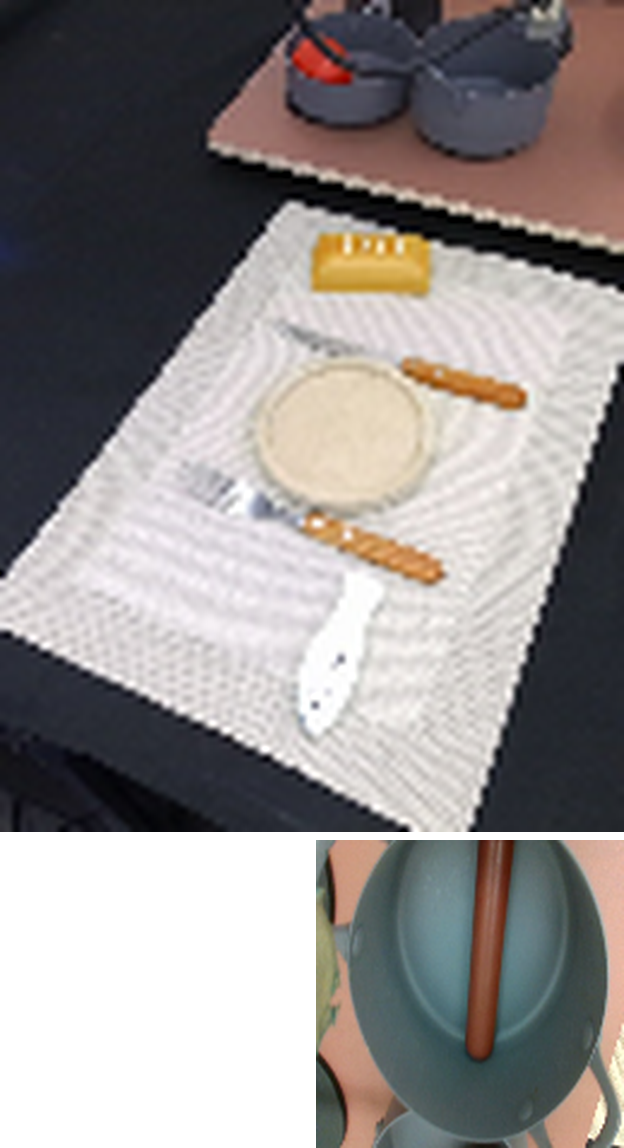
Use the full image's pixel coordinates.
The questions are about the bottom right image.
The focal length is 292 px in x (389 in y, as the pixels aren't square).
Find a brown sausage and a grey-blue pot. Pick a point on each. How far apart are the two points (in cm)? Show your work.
Brown sausage: at (488, 949), depth ≈ 23.9 cm
Grey-blue pot: at (545, 949), depth ≈ 25.2 cm
Gap across the image ≈ 5.0 cm
Depth gap = 25.2 - 23.9 = 1.3 cm
Total distance = √(gap across the image² + depth gap²) = √(5.0² + 1.3²) = 5.2 cm
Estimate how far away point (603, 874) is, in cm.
24.1
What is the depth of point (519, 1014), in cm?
26.7
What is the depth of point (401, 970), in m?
0.251
